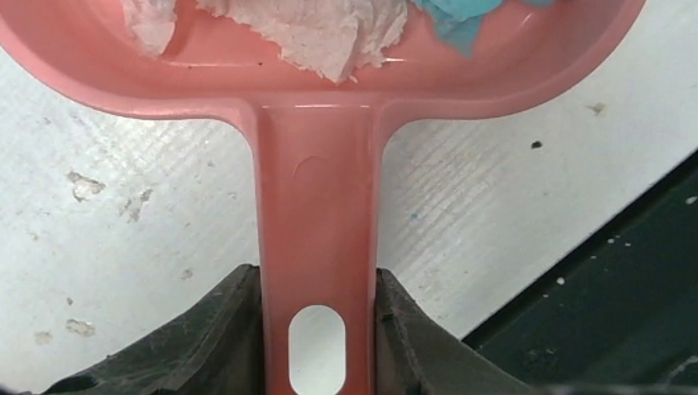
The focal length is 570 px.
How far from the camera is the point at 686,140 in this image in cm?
21.6

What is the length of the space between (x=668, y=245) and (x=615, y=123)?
53 millimetres

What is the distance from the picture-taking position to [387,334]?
10.2 cm

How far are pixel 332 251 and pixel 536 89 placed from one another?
55 millimetres

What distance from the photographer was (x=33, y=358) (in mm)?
233

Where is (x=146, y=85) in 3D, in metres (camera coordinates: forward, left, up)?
(0.124, 0.044, 0.024)

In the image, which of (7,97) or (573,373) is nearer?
(7,97)

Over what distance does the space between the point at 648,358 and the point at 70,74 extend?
23.2cm

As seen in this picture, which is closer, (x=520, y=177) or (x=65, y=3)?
(x=65, y=3)

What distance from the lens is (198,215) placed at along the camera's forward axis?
0.22 m

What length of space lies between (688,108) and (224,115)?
0.589ft

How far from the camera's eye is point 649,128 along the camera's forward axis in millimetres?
215

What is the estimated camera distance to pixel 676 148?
0.22 m

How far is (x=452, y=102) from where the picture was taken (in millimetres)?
119

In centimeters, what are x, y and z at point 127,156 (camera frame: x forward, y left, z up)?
(21.7, 8.5, 1.6)

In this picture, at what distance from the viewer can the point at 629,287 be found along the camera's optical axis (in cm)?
22.7

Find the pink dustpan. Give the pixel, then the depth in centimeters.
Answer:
(315, 206), 12.1 centimeters

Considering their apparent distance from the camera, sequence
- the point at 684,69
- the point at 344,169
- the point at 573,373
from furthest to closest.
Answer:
1. the point at 573,373
2. the point at 684,69
3. the point at 344,169
